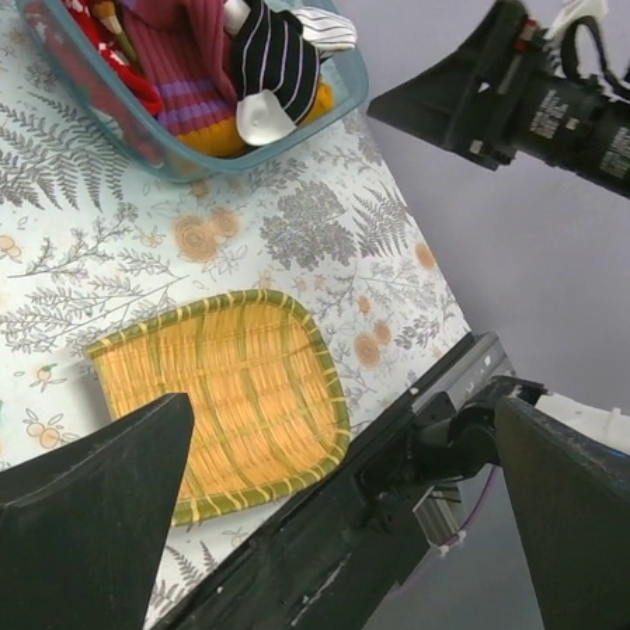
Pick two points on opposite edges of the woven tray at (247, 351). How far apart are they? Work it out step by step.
Actual size ≈ 15.8 cm
Edges: (189, 305), (267, 502)
Apparent size = √((267 - 189)² + (502 - 305)²) = 212 px
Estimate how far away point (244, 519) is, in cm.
42.8
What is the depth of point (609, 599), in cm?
8.2
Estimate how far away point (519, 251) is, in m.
0.749
